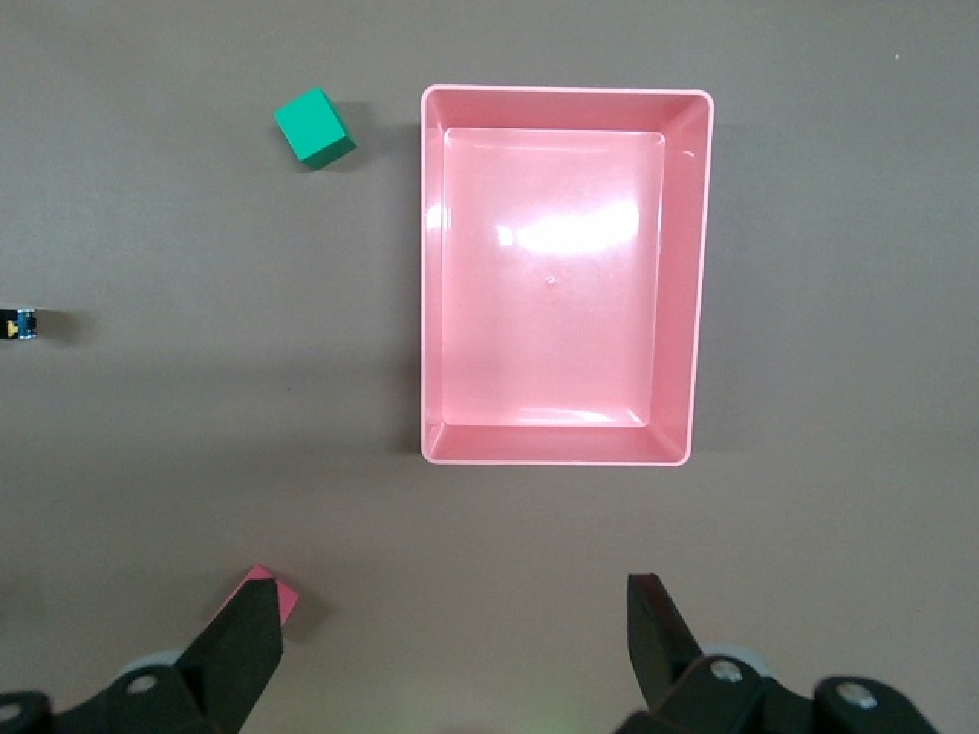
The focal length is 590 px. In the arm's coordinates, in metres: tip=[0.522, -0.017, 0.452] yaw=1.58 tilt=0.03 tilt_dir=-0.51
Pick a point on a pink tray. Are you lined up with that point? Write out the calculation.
Pink tray: pixel (696, 276)
Spot straight below the gripper: (486, 362)
Gap right in the picture ≈ 0.189 m
Gap up in the picture ≈ 0.086 m
Picture right, in the arm's axes = (cos(yaw), sin(yaw)) = (cos(1.58), sin(1.58)) = (-0.009, 1.000)
Picture up, in the arm's axes = (-sin(yaw), cos(yaw)) = (-1.000, -0.009)
Move = gap right × picture right + gap up × picture up = 0.189 × (-0.009, 1.000) + 0.086 × (-1.000, -0.009) = (-0.088, 0.188) m
Target = tip + move = (0.522, -0.017) + (-0.088, 0.188) = (0.434, 0.171) m
Length of the move = √((-0.088)² + 0.188²) = 0.208 m
Lined up (within 0.02 m)? 0.208 ≥ 0.02, so no
